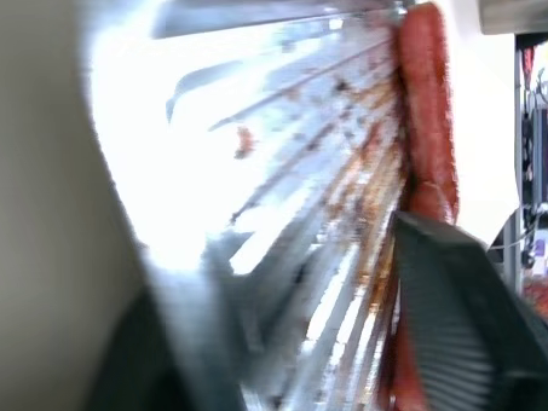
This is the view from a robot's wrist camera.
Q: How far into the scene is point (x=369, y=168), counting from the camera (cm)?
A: about 15.6cm
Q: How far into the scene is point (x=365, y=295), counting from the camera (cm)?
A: about 14.3cm
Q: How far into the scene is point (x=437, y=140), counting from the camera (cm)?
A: about 19.3cm
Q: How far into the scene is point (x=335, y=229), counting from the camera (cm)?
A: about 13.0cm
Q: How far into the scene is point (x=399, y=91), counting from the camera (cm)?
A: about 19.0cm
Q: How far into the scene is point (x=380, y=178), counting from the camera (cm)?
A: about 16.2cm
